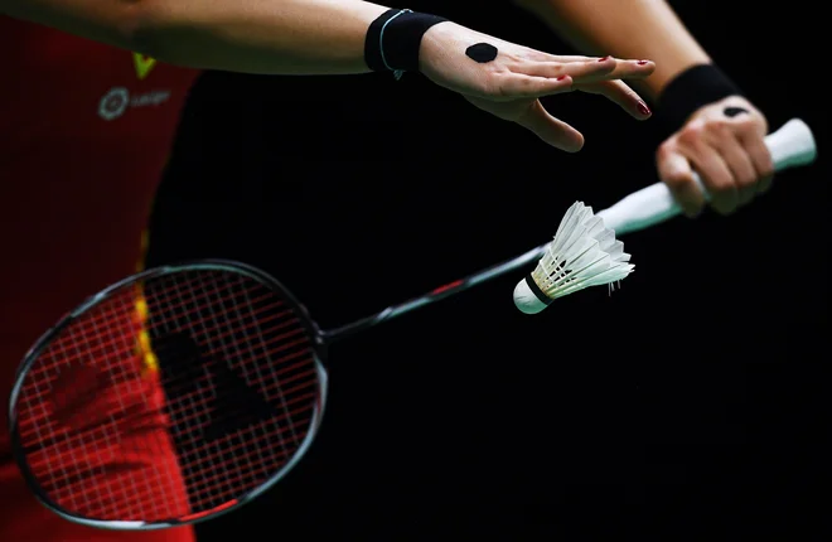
Can you tell how far the black wristband located at column 397, row 40 is from the camera?
about 110 cm
Can you tell how far the shuttlecock is from the camera?
about 114 cm
Can you tell how far the racket frame is from the camera?
about 134 cm
Can you tell how far the racket grip is from the camera?
about 110 cm
Can you tell how far the spot at column 444, row 68 is from the camera?
about 108 cm
Can you tell how far the spot at column 427, row 168 is from the camera?
about 166 cm
please estimate depth for the spot at column 659, row 267
about 159 cm
